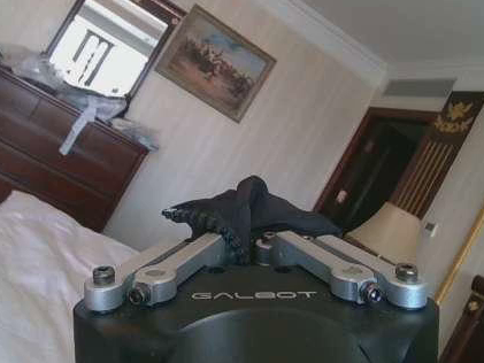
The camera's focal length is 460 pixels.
the framed painting width:
0.80 m.
more distant of the dark dresser / the framed painting:
The framed painting.
estimated 3D distance, the framed painting seen at (x=209, y=60) to the dark dresser seen at (x=8, y=128):
1.57 m.
